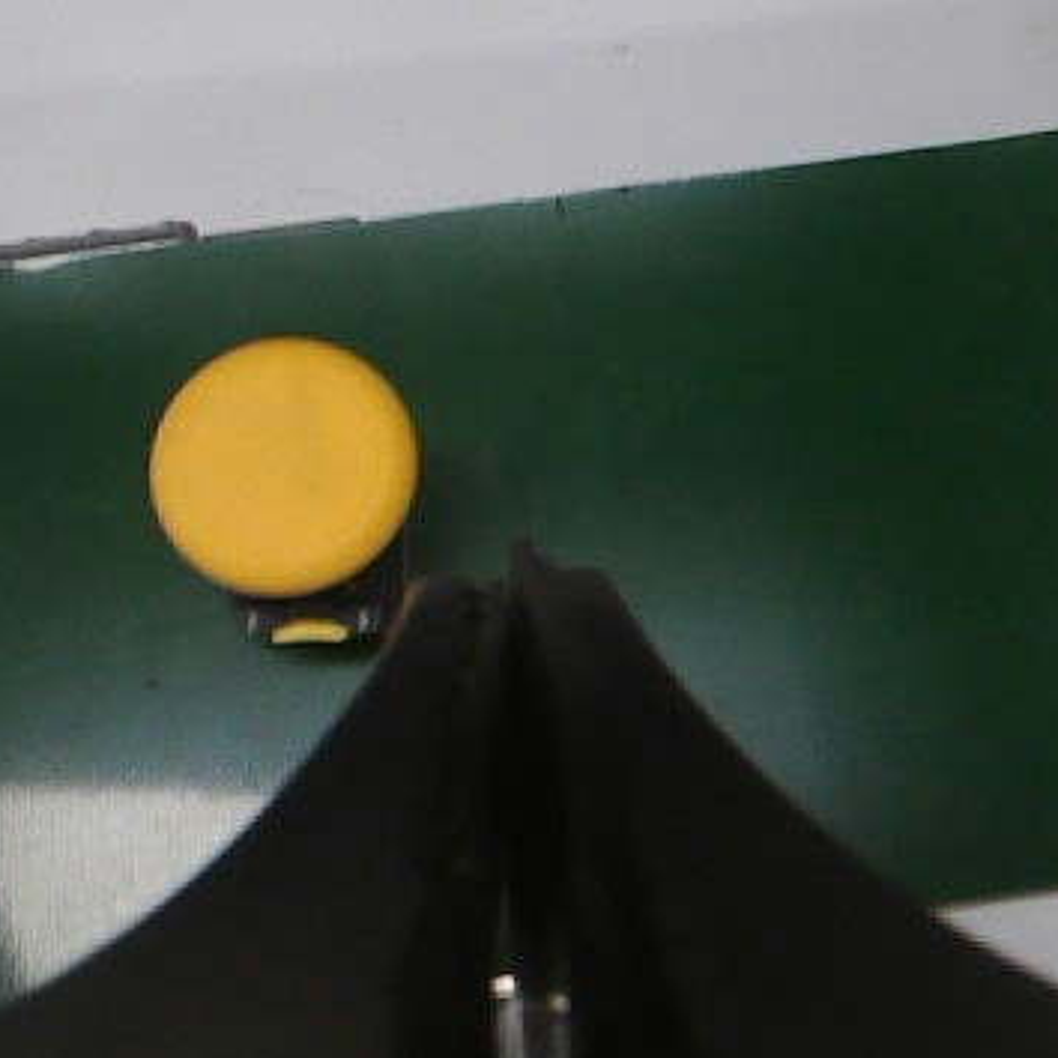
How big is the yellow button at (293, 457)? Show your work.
Real size ≈ 4.0 cm
Edges: (190, 561), (376, 375)
Apparent size = √((376 - 190)² + (561 - 375)²) = 263 px
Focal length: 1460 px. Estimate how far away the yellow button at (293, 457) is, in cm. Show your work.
Depth = focal length × real size / apparent size = 1460 × 4.0 / 263 = 22.2 cm
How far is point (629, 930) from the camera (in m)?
0.072
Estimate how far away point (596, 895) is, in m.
0.080
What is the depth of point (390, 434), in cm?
23.0
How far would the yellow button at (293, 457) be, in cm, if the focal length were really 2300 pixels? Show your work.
Depth = focal length × real size / apparent size = 2300 × 4.0 / 263 = 35.0 cm
